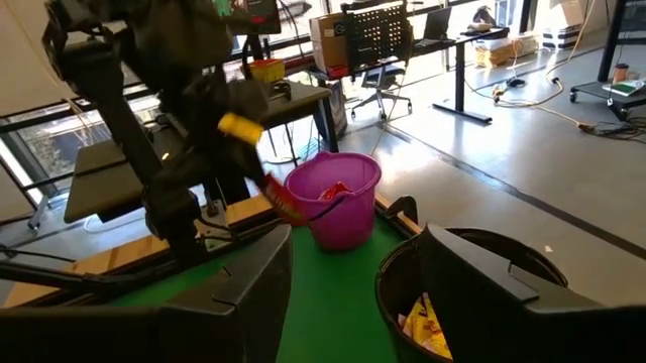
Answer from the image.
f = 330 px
Operator: how wide is the round purple plastic bucket, more than 6 cm? Format: JSON
Robot: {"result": true}
Operator: Distance of the red packet at (277, 193) from the lens, in centimeters? Format: JSON
Robot: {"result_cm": 45.5}
